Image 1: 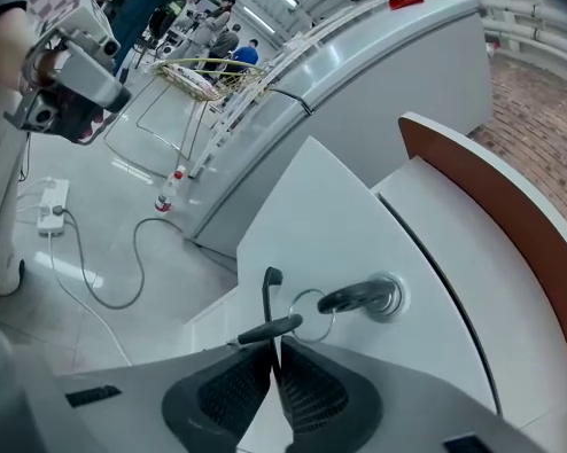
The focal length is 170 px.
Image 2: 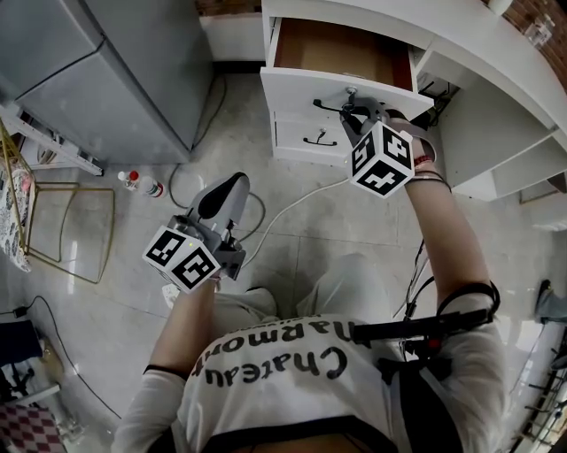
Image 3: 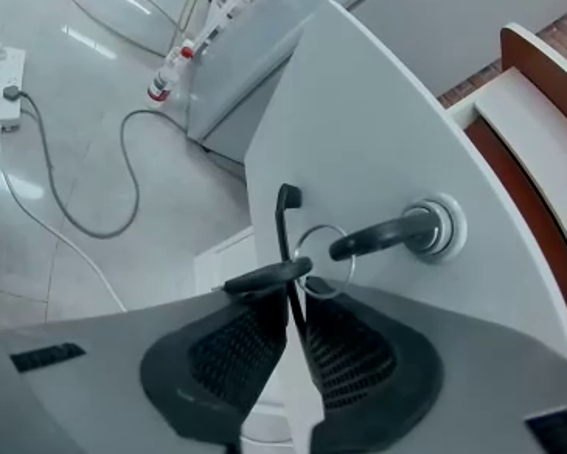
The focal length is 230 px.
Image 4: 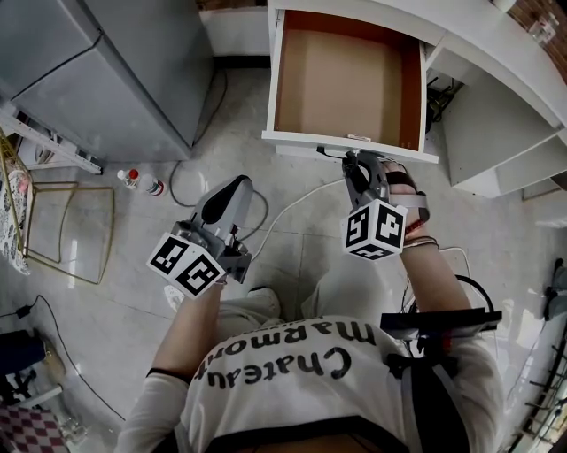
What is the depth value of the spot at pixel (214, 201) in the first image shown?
Looking through the camera, the spot at pixel (214, 201) in the first image shown is about 60.2 cm away.
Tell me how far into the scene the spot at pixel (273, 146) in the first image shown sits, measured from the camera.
The image puts the spot at pixel (273, 146) in the first image shown at a depth of 50.7 cm.
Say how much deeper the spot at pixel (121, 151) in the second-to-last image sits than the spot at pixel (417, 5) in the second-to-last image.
The depth gap between the spot at pixel (417, 5) in the second-to-last image and the farther spot at pixel (121, 151) in the second-to-last image is 17.9 cm.
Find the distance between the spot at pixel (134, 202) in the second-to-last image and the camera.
The camera depth at the spot at pixel (134, 202) in the second-to-last image is 51.6 cm.
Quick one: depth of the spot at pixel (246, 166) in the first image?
Looking through the camera, the spot at pixel (246, 166) in the first image is about 53.3 cm away.
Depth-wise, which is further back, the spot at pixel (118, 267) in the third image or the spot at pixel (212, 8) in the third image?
Seen from the camera, of the spot at pixel (118, 267) in the third image and the spot at pixel (212, 8) in the third image the further one is the spot at pixel (212, 8) in the third image.
